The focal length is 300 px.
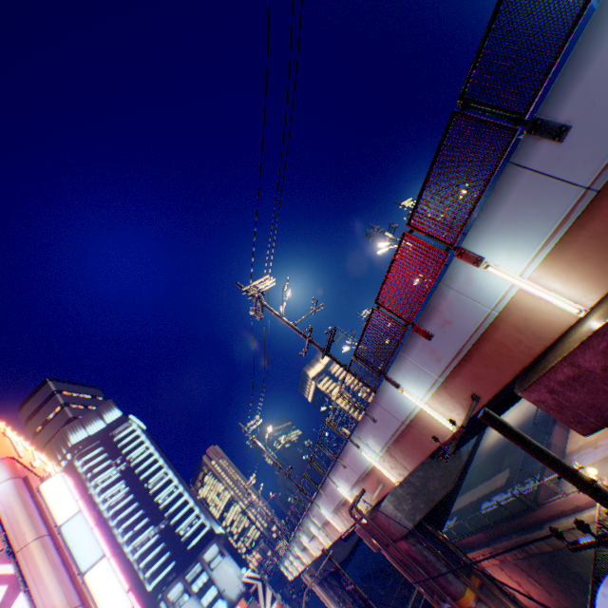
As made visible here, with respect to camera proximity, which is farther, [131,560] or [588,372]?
[131,560]

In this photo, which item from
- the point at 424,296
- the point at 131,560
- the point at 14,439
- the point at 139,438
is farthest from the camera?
the point at 139,438

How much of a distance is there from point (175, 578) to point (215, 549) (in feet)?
24.9

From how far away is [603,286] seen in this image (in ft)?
17.6

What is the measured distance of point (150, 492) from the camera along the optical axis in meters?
64.5

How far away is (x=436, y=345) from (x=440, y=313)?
104 cm

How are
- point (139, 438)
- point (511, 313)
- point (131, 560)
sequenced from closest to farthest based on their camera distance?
point (511, 313)
point (131, 560)
point (139, 438)

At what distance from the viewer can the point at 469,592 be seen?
12141 millimetres

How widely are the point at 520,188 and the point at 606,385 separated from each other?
12.4 ft

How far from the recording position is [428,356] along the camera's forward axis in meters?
8.59

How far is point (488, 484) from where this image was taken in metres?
30.3

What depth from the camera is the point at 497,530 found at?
883 inches

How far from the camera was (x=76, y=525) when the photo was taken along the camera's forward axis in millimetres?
19594

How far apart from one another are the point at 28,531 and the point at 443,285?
2612cm

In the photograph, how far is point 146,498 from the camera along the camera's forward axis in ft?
209

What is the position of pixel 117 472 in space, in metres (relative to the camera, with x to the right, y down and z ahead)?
(-40.68, 36.75, 66.25)

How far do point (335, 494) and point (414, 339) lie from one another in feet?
43.8

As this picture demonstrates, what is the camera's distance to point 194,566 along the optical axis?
5712 cm

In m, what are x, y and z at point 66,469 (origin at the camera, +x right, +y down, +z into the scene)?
(-51.18, 35.65, 65.38)

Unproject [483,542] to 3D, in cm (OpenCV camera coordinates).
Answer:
(1424, 1900, 2417)

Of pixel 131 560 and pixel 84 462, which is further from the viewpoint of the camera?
pixel 84 462

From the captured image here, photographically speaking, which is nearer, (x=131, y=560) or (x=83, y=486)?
(x=131, y=560)

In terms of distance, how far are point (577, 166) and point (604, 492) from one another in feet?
15.6
